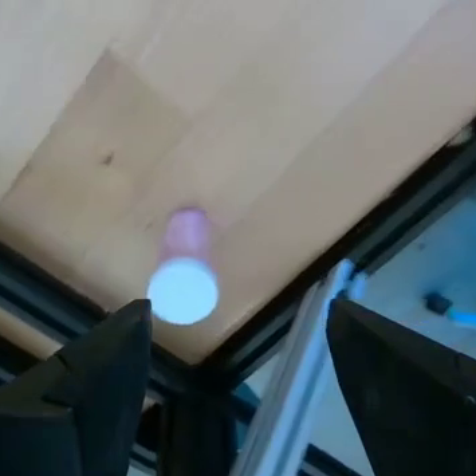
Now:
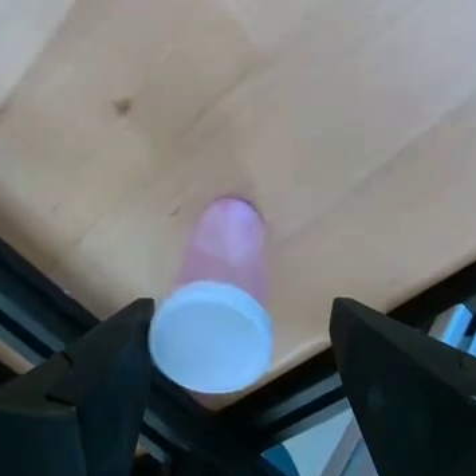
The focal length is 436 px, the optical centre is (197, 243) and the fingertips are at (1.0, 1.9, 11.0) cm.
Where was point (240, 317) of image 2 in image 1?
[202, 286]
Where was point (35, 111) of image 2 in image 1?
[48, 168]
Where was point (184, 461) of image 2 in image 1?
[178, 405]
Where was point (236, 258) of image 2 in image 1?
[195, 248]
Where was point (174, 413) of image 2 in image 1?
[168, 368]
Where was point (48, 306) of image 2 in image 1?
[69, 303]
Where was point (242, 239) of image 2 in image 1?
[196, 235]
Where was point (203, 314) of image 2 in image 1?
[177, 286]
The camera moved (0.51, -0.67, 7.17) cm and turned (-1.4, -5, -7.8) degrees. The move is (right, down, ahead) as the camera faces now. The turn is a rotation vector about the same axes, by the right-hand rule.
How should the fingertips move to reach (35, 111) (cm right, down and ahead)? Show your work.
Same point in image 1: (48, 168)
Lens distortion: small
With the camera's turn undone = (48, 168) rotated by (1.4, 5, 7.8) degrees = (101, 142)
Disparity in x = 101 - 35 = 66 px
Pixels from centre = 101 - 197 = -96 px
Depth = (focal length * move right - pixels from centre * move ahead) / disparity = (436 * 0.51 - (-96) * 7.17) / 66 = (222.36 - (-688.32)) / 66 = 910.68 / 66 = 13.8 cm
Right of the camera = (x - centre x) * depth / focal length = (35 - 197) * 13.8 / 436 = -5.1 cm
Down from the camera = (y - centre y) * depth / focal length = (111 - 243) * 13.8 / 436 = -4.2 cm
Offset = (right, down, depth) - fingertips = (-5.1, -4.2, 13.8) - (1.0, 1.9, 11.0) = (-6.1, -6.1, 2.8) cm
Between the fingers? no
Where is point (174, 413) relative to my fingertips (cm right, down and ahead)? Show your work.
Same point in image 1: (168, 368)
Lens distortion: small
With the camera's turn undone = (168, 368) rotated by (1.4, 5, 7.8) degrees = (190, 354)
Disparity in y = 354 - 413 = -59 px
Pixels from centre = 354 - 243 = 111 px
Depth = (focal length * move down - pixels from centre * move ahead) / disparity = (436 * (-0.67) - 111 * 7.17) / (-59) = (-292.12 - 795.87) / (-59) = -1087.99 / (-59) = 18.4 cm
Right of the camera = (x - centre x) * depth / focal length = (174 - 197) * 18.4 / 436 = -1.0 cm
Down from the camera = (y - centre y) * depth / focal length = (413 - 243) * 18.4 / 436 = 7.2 cm
Offset = (right, down, depth) - fingertips = (-1.0, 7.2, 18.4) - (1.0, 1.9, 11.0) = (-2.0, 5.3, 7.4) cm
Between the fingers? no
